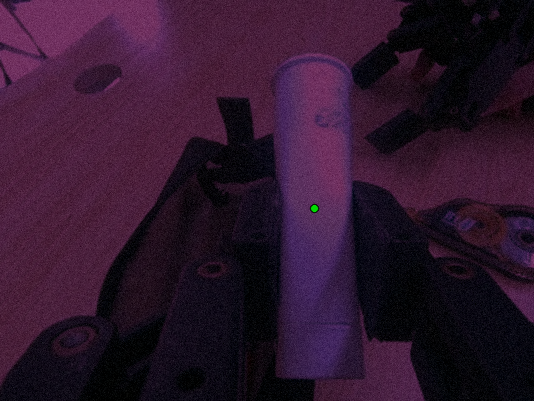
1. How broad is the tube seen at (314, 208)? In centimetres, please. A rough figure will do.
2 centimeters
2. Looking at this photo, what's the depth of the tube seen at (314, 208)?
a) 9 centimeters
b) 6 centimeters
a
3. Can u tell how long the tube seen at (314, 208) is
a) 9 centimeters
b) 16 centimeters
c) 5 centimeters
a
